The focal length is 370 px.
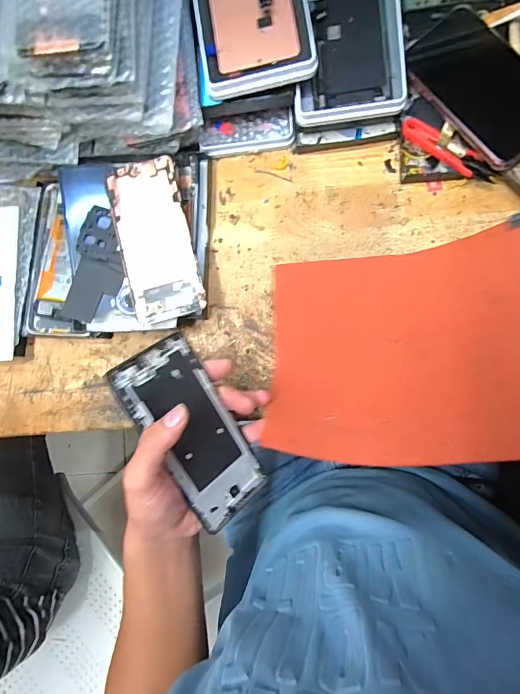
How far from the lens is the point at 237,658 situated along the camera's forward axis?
0.24 meters

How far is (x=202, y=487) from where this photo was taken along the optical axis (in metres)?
0.30

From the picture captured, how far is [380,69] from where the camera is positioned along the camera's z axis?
358 millimetres

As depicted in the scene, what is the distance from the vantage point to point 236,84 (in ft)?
1.13

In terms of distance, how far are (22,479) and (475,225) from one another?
69.0 centimetres

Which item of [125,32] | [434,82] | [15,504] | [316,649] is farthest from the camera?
[15,504]

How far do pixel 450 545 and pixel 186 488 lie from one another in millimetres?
216

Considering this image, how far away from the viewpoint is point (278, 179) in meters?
0.40

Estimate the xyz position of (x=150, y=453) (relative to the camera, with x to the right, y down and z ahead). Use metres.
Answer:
(-0.074, 0.073, 0.254)

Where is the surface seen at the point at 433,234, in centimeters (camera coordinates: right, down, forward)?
(17.0, -10.8, 36.5)

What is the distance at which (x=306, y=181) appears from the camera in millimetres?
392

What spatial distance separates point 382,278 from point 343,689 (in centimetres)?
31.0

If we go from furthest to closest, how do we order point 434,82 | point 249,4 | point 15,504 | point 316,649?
point 15,504, point 434,82, point 249,4, point 316,649

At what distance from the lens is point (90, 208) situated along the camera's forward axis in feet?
1.24

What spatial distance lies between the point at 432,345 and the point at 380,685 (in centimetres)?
23.0

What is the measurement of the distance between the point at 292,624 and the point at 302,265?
1.016ft

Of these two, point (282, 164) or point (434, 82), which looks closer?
point (282, 164)

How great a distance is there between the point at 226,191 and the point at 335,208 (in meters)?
0.12

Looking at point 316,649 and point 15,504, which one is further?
point 15,504

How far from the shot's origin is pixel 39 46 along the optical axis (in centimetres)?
28.7

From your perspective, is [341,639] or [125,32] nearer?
[341,639]

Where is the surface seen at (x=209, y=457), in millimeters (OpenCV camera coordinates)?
(-41, 94, 311)

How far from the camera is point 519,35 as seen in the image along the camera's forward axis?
0.36 metres
